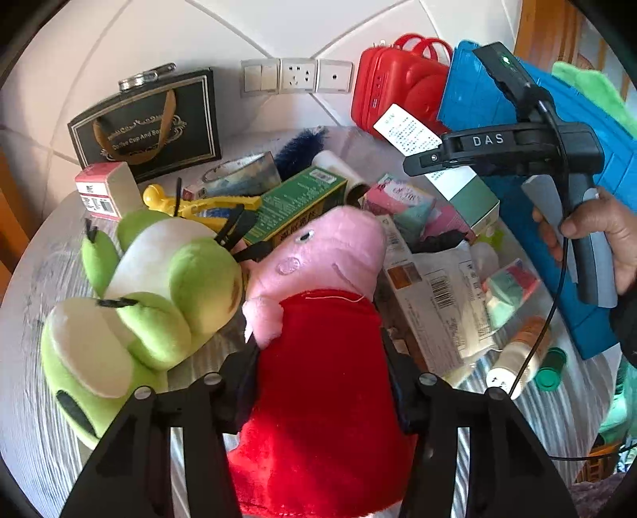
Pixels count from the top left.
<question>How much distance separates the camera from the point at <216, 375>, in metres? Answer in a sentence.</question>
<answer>The range from the camera to the point at <216, 375> is 0.078 m.</answer>
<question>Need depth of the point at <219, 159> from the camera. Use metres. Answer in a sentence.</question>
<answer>Seen from the camera, the point at <219, 159> lies at a depth of 0.396 m.</answer>
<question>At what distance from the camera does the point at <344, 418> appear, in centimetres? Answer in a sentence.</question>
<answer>The point at <344, 418> sits 7.2 cm from the camera.</answer>
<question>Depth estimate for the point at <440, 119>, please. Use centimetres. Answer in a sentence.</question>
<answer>The distance from the camera to the point at <440, 119> is 38.6 cm.</answer>
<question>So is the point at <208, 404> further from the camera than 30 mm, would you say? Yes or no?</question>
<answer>yes</answer>
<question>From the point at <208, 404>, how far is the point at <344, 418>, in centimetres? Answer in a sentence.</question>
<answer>From the point at <208, 404> to the point at <344, 418> it is 4.5 cm.</answer>
